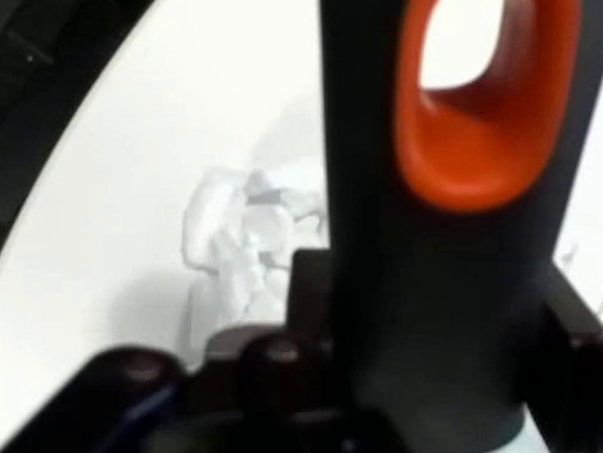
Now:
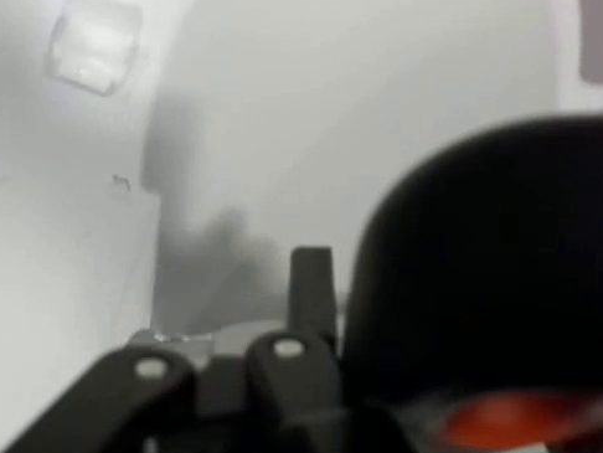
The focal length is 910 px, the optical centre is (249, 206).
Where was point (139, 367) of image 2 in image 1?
on the gripper
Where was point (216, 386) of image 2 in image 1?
on the gripper
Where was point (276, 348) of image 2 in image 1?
on the gripper
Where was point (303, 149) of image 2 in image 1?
out of view
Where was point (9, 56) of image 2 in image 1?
hidden
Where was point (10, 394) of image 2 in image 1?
out of view
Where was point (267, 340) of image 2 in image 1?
on the gripper
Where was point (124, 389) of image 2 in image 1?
on the gripper
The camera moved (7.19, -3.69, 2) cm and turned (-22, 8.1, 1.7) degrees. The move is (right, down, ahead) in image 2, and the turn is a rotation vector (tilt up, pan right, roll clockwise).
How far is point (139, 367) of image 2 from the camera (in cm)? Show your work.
Match in image 1: it moves with the camera, so can't triangulate
Depth ≈ 11.8 cm
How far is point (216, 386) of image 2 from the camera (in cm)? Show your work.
Match in image 1: it moves with the camera, so can't triangulate
Depth ≈ 12.5 cm
